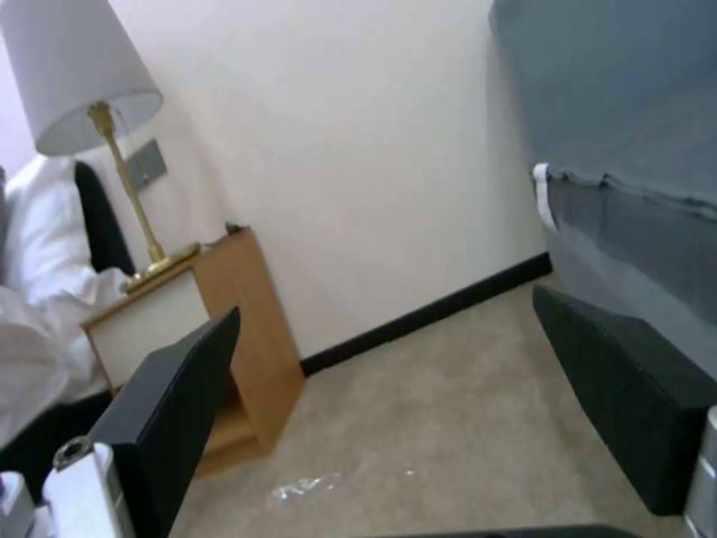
| the spot at pixel (346, 299) depth (meters) | 1.17 |
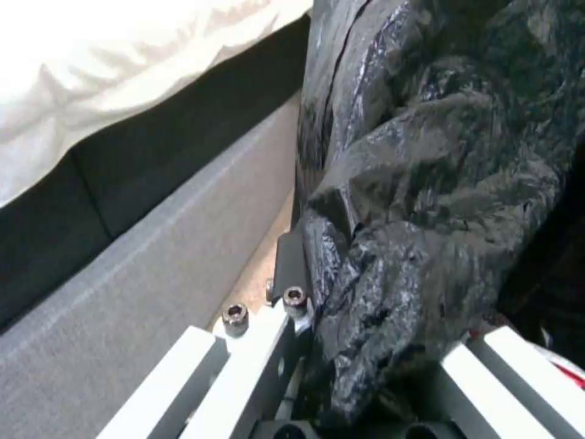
| the spot at pixel (217, 117) depth (meters) | 0.53 |
